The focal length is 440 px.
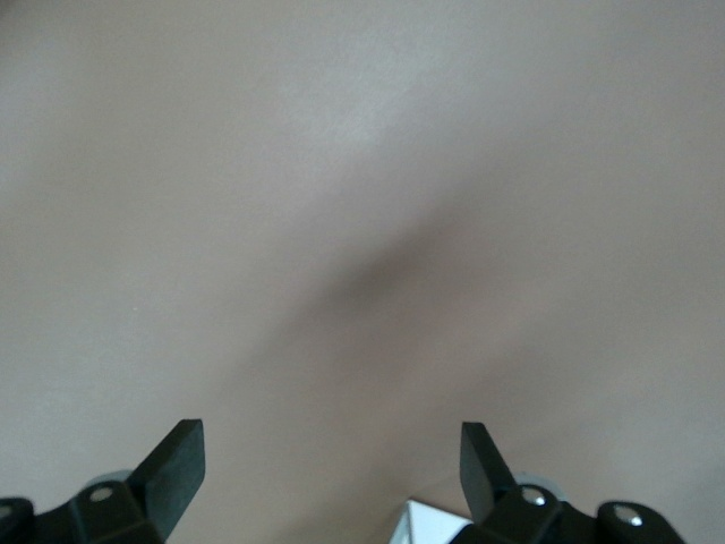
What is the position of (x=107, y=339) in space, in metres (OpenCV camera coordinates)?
(-0.249, 0.063, 0.419)

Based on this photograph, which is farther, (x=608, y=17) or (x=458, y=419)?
(x=458, y=419)

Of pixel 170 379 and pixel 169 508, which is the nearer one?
pixel 169 508

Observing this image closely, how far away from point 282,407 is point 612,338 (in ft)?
1.05

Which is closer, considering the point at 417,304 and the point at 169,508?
the point at 169,508

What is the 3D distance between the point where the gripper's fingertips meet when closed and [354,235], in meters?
0.24

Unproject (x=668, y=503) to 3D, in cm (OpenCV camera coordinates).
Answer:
(31.5, 23.9, 45.1)

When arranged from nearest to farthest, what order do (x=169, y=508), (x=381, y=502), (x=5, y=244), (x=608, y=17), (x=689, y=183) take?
(x=169, y=508)
(x=608, y=17)
(x=689, y=183)
(x=5, y=244)
(x=381, y=502)

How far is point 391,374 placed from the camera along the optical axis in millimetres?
421

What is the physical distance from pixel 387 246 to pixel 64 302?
1.015ft

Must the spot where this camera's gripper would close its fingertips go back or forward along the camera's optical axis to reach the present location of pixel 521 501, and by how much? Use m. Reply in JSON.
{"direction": "back", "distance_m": 0.061}

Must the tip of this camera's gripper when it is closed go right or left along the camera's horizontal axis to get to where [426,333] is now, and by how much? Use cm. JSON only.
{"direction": "right", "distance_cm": 6.8}

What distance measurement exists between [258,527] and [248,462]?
0.273 ft

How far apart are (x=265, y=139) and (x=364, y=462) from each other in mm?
327

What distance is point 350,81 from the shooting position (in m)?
0.35

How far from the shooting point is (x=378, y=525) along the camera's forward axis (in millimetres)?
468

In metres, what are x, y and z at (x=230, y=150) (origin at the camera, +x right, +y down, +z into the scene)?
(-0.114, -0.105, 0.370)

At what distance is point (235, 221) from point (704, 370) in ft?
1.50

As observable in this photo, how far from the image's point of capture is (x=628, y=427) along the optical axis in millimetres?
429

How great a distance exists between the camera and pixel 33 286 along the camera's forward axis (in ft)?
1.33

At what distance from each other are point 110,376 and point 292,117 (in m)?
0.31

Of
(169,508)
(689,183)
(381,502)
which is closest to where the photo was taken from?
(169,508)

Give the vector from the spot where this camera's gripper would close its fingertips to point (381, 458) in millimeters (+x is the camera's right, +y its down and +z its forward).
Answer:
(27, 129, 282)

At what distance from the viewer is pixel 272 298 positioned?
404 millimetres

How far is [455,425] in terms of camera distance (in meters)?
0.43

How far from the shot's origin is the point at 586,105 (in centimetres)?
35.3

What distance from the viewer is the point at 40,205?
0.39 m
